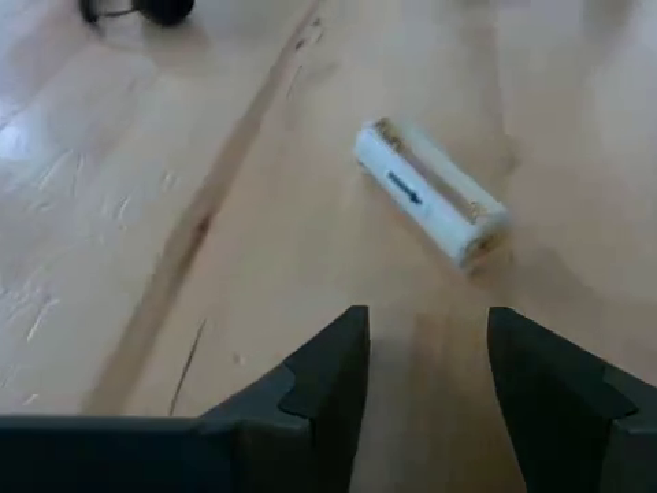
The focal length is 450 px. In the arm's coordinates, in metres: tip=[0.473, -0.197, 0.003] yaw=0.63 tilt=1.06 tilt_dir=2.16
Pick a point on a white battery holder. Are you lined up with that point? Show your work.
White battery holder: pixel (431, 207)
Going straight down, the gripper lands at: (425, 337)
Error right in the image ~ 0.002 m
Error up in the image ~ 0.030 m
Image right, in the arm's axes = (cos(yaw), sin(yaw)) = (cos(0.63), sin(0.63)) = (0.808, 0.589)
Image up, in the arm's axes = (-sin(yaw), cos(yaw)) = (-0.589, 0.808)
Move = error right * image right + error up * image up = 0.002 * (0.808, 0.589) + 0.030 * (-0.589, 0.808) = (-0.016, 0.025) m
Target = tip + move = (0.473, -0.197) + (-0.016, 0.025) = (0.457, -0.172) m
Distance to move = sqrt((-0.016)**2 + 0.025**2) = 0.030 m
Lined up (within 0.02 m)? 0.030 >= 0.02, so no
